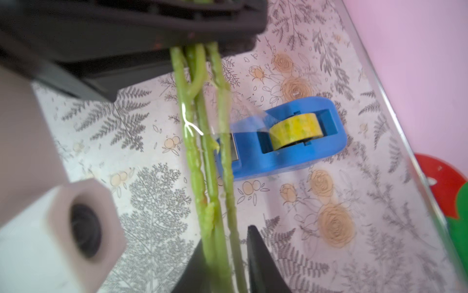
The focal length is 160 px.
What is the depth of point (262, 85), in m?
0.207
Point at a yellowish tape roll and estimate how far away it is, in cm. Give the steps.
Pixel: (299, 128)
Edge pixels: (270, 137), (318, 123)
Size in the image = √((318 - 270)² + (137 - 123)²) = 50 px
Physical size ≈ 4.0 cm
Depth = focal length × physical size / size in the image = 160 × 4.0 / 50 = 12.8 cm
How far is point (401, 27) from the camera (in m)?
0.213
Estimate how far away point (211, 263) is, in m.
0.076
